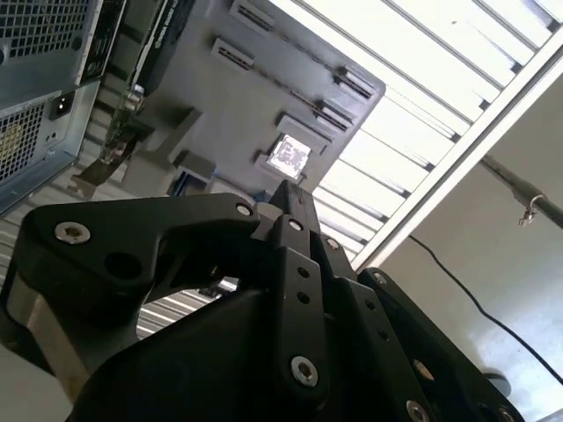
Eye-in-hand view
Input: What's the camera depth reading for the spot at column 391, row 90?
1. 187 millimeters
2. 340 millimeters
Output: 2.
Input: Does the spot at column 201, row 197 fall at a range of less than 130 millimeters from the camera?
1. No
2. Yes
Output: 2.
Input: From the camera, how far is the spot at column 271, row 265?
1. 161 millimeters
2. 98 millimeters
3. 265 millimeters
4. 435 millimeters
Output: 2.
Input: If you measured from the camera, would the spot at column 492, row 249 or the spot at column 39, row 61 be closer?
1. the spot at column 39, row 61
2. the spot at column 492, row 249
Output: 1.
Input: How far is it from the spot at column 135, row 227 over to the spot at column 201, row 197?
1. 57 millimeters
2. 28 millimeters
Output: 2.
Input: Camera-wise, the spot at column 534, row 365 or the spot at column 135, row 227, which is closer?
1. the spot at column 135, row 227
2. the spot at column 534, row 365
Output: 1.
Input: Distance between the spot at column 534, row 365 and the spot at column 492, row 249 please
1. 285 millimeters
2. 952 millimeters
3. 521 millimeters
4. 156 millimeters
Output: 2.
